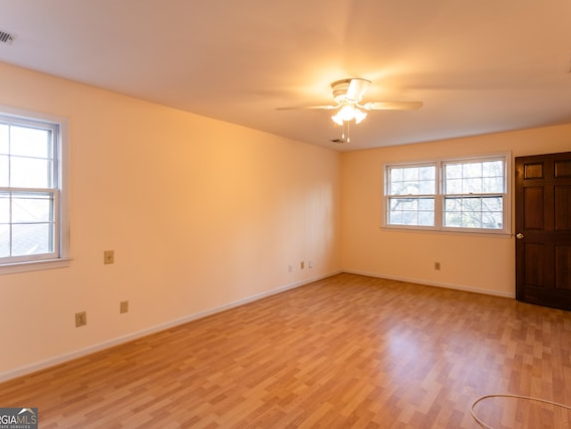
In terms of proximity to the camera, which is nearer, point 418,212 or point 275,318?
point 275,318

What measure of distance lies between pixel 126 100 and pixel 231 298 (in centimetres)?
261

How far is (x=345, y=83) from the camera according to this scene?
2.75 meters

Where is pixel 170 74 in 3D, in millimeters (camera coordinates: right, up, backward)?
(-956, 1160, -2722)

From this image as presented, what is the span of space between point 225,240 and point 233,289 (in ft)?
2.21

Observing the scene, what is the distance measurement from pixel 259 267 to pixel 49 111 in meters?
2.99

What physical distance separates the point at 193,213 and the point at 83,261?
122 centimetres

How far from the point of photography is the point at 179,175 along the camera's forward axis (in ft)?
12.1

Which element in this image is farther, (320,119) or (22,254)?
(320,119)

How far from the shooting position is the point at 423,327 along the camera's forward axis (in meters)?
3.58

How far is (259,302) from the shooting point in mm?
4490

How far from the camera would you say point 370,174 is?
19.9ft

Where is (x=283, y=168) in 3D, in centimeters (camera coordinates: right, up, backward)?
(-3, 73, -511)

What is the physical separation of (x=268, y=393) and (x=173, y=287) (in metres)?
1.81

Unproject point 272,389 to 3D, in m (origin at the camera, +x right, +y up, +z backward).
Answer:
(-0.09, -1.28, -2.39)

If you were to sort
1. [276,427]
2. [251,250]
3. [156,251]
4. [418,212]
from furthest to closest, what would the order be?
1. [418,212]
2. [251,250]
3. [156,251]
4. [276,427]

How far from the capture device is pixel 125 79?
2.84 m

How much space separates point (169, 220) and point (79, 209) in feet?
2.87

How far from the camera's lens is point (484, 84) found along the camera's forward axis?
282 cm

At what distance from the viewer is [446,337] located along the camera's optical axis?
330 centimetres

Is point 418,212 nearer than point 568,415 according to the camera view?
No

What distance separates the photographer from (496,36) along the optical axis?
2022mm

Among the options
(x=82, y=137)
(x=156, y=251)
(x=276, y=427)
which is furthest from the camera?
(x=156, y=251)
